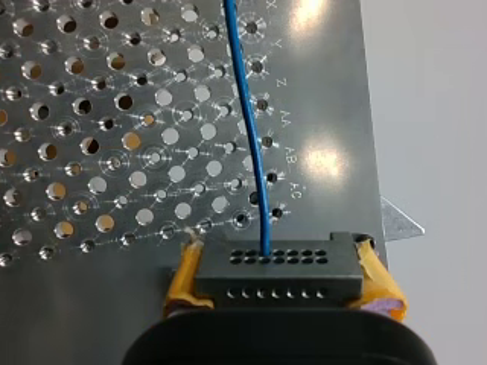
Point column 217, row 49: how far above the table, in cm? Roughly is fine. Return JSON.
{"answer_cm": 0}
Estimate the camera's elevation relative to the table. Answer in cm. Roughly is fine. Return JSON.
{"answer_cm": 25}
